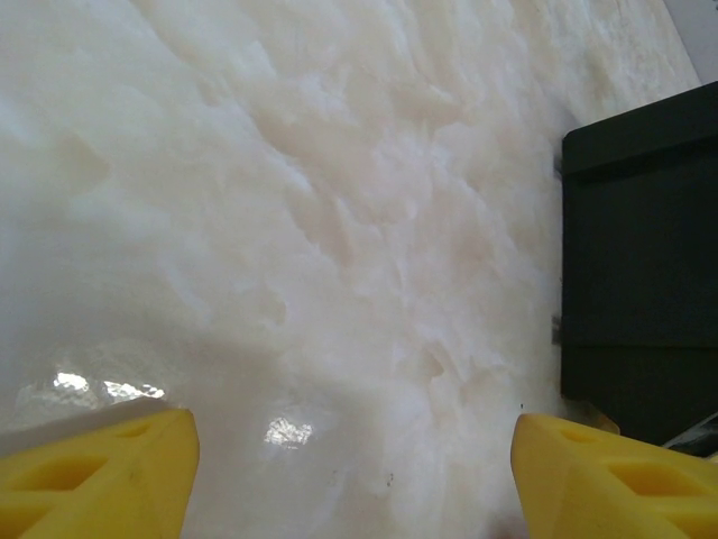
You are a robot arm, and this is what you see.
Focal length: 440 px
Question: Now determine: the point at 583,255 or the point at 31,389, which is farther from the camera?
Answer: The point at 583,255.

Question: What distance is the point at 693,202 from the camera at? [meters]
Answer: 0.187 m.

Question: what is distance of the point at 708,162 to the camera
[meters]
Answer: 0.186 m.

